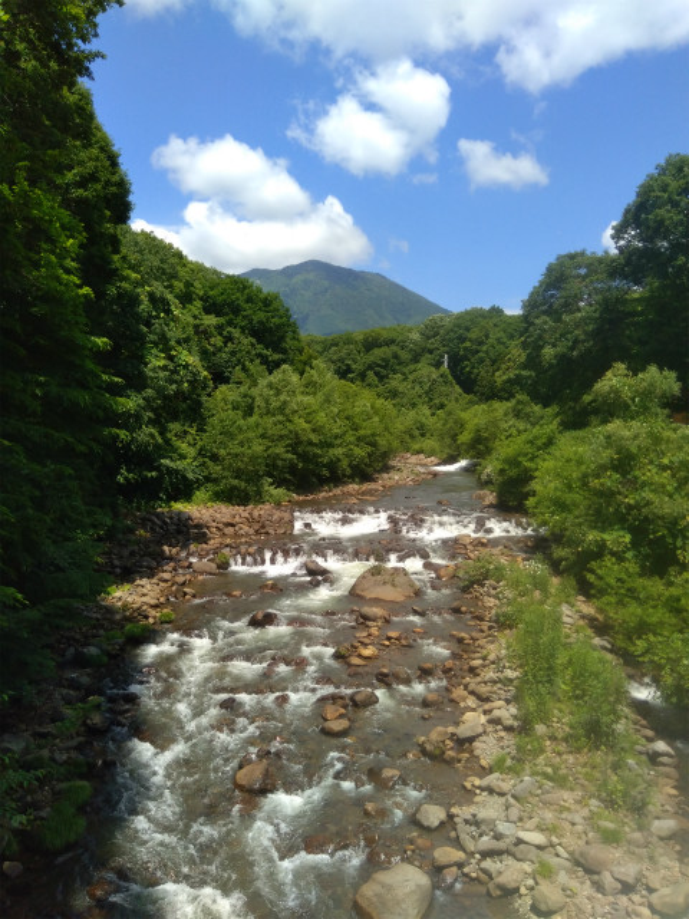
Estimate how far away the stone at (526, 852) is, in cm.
669.9
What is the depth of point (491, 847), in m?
6.86
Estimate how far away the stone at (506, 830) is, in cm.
705.1
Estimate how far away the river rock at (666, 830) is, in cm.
696.1
